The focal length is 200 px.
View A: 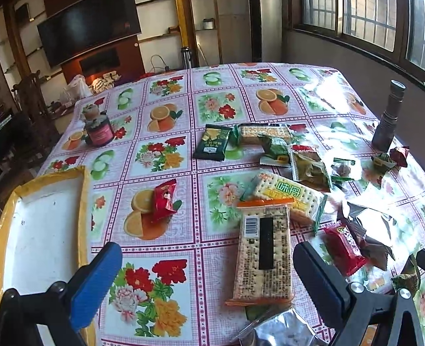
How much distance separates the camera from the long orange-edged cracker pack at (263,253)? 0.19 m
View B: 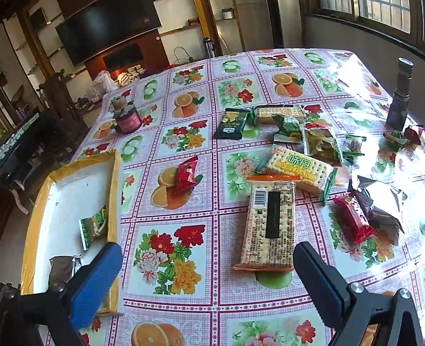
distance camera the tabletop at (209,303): 0.18 m
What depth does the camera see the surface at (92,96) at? 2.10 m
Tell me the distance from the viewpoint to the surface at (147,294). 0.20 m
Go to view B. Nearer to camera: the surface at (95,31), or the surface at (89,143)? the surface at (89,143)
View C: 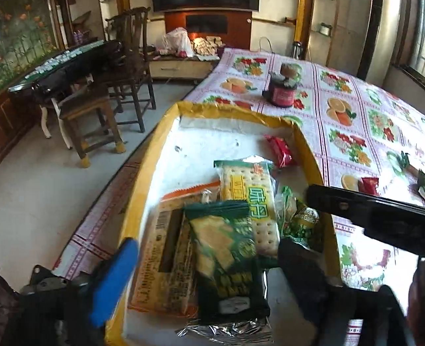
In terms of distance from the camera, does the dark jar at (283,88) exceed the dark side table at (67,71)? no
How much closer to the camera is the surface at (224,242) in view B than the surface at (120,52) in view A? 1.69 m
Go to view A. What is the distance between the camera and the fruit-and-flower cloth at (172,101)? 0.46 m
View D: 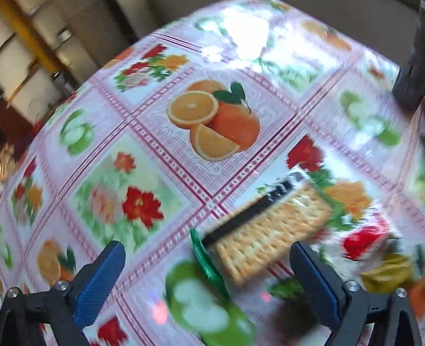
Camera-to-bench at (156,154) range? 0.18 m
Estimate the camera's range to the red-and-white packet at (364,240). 0.11 m
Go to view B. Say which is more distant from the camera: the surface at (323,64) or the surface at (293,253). the surface at (323,64)
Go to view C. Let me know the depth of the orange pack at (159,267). 0.15 m
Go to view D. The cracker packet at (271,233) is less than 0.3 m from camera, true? yes
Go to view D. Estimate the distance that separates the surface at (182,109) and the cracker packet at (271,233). 0.14 m
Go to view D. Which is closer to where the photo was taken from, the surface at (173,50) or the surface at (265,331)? the surface at (265,331)
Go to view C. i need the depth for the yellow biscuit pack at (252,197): 0.18 m
